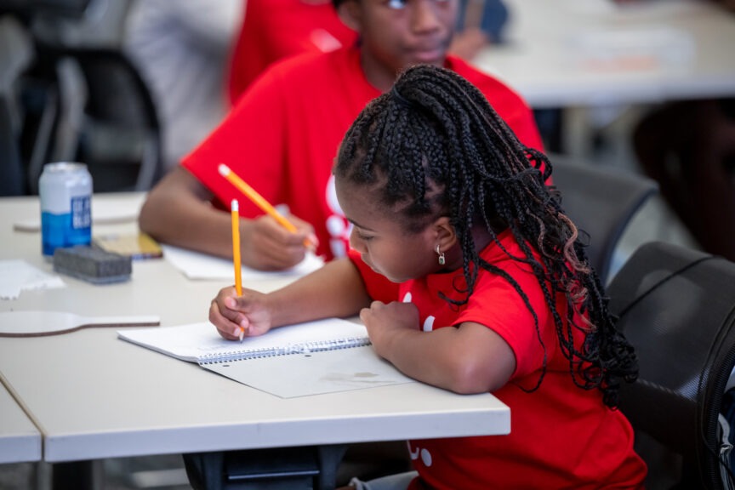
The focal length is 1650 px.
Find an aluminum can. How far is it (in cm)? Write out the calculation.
Pixel: (65, 206)
Edge pixels: (63, 247), (67, 162)
Size in pixels = sqrt((67 - 63)^2 + (247 - 162)^2) = 85 px
True size ≈ 11.7 cm
Distance = focal length * true size / size in pixels = 1650 * 11.7 / 85 = 227.1 cm
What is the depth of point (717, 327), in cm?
198.0
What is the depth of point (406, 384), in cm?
178.0
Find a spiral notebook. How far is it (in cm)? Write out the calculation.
Pixel: (278, 356)
Edge pixels: (117, 333), (411, 379)
Size in pixels = sqrt((411 - 117)^2 + (379 - 333)^2) = 298 px
True size ≈ 33.5 cm
Distance = focal length * true size / size in pixels = 1650 * 33.5 / 298 = 185.5 cm
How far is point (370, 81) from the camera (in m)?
2.544
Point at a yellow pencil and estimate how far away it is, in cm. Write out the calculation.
Pixel: (236, 253)
Edge pixels: (233, 199), (242, 340)
Size in pixels = sqrt((242 - 233)^2 + (340 - 199)^2) = 141 px
True size ≈ 16.8 cm
Distance = focal length * true size / size in pixels = 1650 * 16.8 / 141 = 196.6 cm
